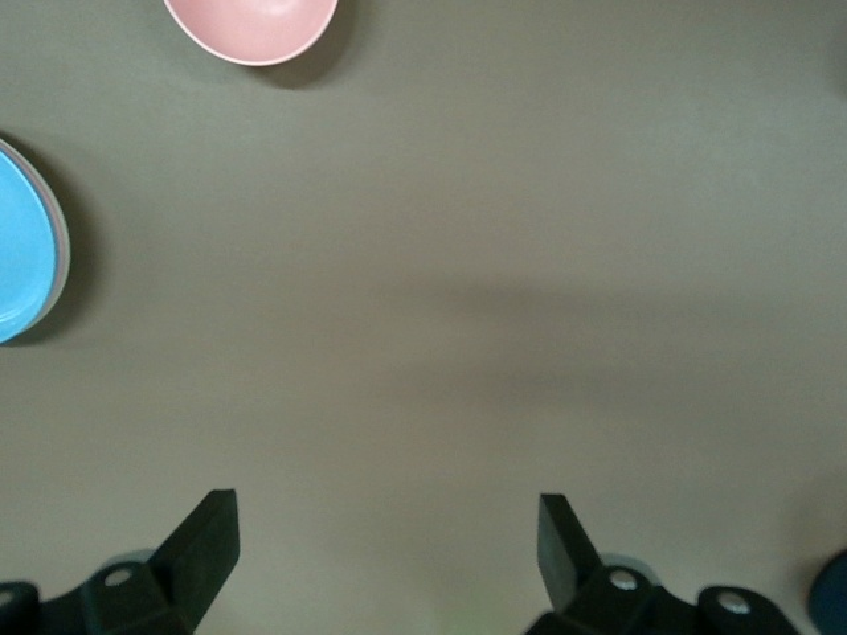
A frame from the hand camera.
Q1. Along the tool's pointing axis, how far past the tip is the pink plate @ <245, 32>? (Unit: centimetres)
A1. 29.3

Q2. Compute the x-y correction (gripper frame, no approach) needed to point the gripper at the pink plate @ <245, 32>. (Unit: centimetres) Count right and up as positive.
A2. [-13.8, 26.7]

